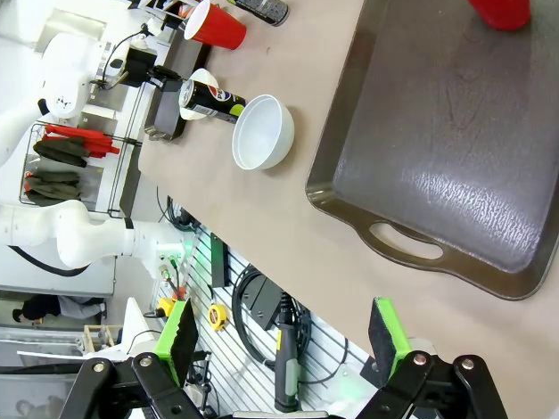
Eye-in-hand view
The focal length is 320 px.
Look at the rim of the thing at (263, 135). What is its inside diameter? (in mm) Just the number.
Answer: 108
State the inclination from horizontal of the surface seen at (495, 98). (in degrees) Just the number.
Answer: 0
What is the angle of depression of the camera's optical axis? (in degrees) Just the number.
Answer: 42
